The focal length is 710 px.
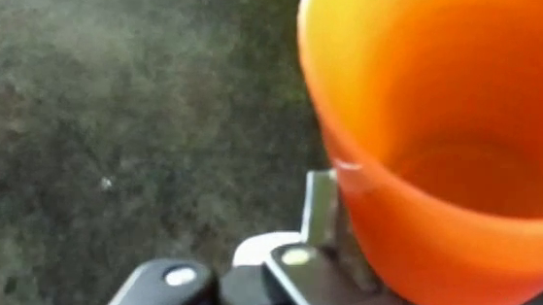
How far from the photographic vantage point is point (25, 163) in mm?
226

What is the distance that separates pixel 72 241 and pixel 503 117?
0.128m

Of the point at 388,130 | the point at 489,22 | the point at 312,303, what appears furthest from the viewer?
the point at 388,130

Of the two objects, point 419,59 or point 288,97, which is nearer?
point 419,59

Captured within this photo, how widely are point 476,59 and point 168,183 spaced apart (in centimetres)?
9.9

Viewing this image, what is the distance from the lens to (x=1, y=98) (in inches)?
9.31

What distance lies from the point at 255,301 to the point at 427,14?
8.3 centimetres

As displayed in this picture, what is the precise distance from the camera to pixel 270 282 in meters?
0.119

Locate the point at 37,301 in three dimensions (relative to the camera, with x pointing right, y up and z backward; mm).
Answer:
(-65, -42, -208)

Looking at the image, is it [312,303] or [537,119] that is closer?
[312,303]

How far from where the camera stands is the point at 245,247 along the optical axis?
207 mm

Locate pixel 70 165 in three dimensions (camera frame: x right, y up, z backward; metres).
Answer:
(-0.061, -0.004, -0.224)

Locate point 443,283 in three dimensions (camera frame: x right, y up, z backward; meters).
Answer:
(0.037, -0.028, -0.151)

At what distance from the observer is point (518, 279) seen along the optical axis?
139 mm

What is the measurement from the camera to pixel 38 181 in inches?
8.79

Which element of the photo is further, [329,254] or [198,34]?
[198,34]

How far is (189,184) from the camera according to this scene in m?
0.218

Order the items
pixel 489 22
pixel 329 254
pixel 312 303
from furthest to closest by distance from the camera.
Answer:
pixel 489 22 → pixel 329 254 → pixel 312 303

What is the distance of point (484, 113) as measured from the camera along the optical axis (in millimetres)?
188

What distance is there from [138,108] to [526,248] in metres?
0.145

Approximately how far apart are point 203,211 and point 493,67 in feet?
0.308

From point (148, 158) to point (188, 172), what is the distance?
1.4cm

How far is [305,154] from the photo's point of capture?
21.9 centimetres
